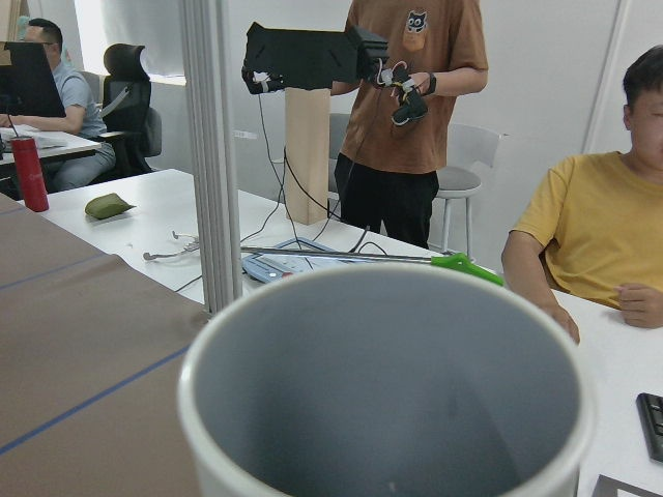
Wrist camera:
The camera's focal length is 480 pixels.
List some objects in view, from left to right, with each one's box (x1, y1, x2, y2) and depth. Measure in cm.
1. red bottle: [10, 137, 49, 212], 145.7 cm
2. wooden post: [285, 88, 330, 225], 135.4 cm
3. white stool: [436, 123, 502, 260], 218.9 cm

